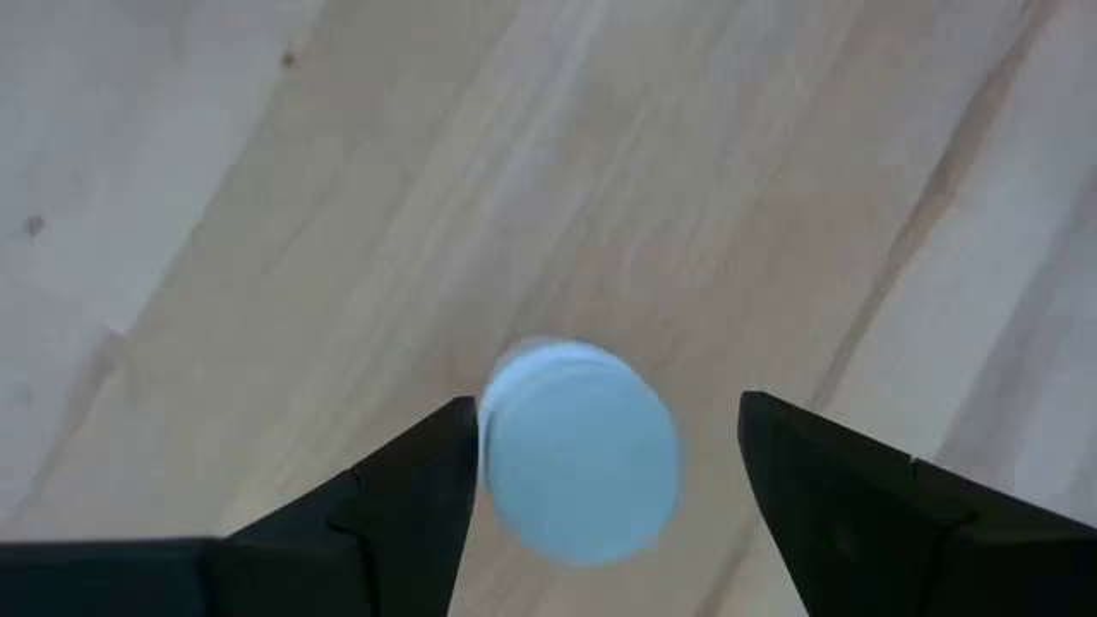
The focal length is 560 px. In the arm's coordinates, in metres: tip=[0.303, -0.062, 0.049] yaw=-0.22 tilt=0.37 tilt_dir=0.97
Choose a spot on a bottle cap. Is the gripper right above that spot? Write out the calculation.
Bottle cap: at (580, 449)
Where the gripper would land: (604, 411)
Error right in the picture ≈ -0.007 m
Error up in the picture ≈ -0.005 m
Picture right, in the arm's axes = (cos(yaw), sin(yaw)) = (cos(-0.22), sin(-0.22)) = (0.976, -0.218)
Picture up, in the arm's axes = (-sin(yaw), cos(yaw)) = (0.218, 0.976)
Move = error right × picture right + error up × picture up = -0.007 × (0.976, -0.218) + (-0.005) × (0.218, 0.976) = (-0.008, -0.003) m
Target = tip + move = (0.303, -0.062) + (-0.008, -0.003) = (0.295, -0.065) m
Distance to move = √((-0.008)² + (-0.003)²) = 0.009 m
Lined up (within 0.02 m)? 0.009 < 0.02, so yes
